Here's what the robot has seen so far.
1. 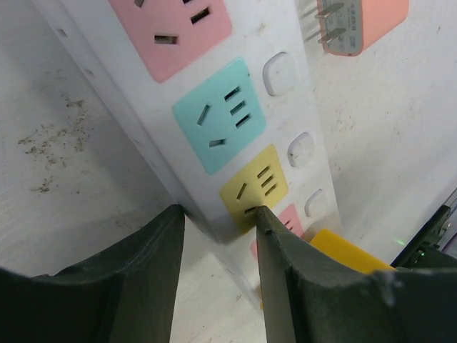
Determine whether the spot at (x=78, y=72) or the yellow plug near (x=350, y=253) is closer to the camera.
the spot at (x=78, y=72)
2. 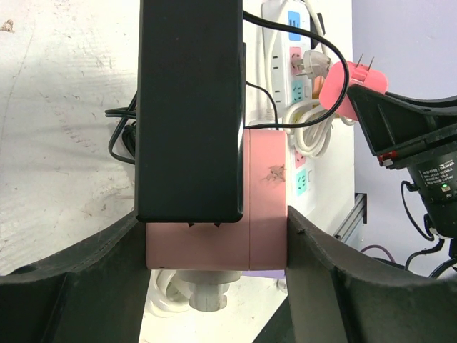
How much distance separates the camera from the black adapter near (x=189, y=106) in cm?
~8.7 centimeters
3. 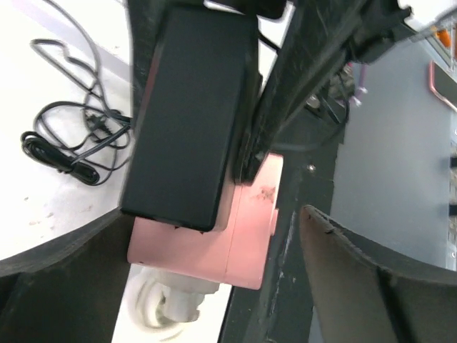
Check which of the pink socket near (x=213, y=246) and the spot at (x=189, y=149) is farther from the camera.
the pink socket near (x=213, y=246)
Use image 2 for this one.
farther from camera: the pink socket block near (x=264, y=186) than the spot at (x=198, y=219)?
yes
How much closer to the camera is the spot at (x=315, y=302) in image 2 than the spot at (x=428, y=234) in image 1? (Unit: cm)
35.1 centimeters
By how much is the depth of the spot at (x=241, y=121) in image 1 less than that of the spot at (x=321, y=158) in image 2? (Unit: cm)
46.2 centimeters
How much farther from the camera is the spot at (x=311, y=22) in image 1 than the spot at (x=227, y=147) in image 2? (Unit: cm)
8.1 centimeters
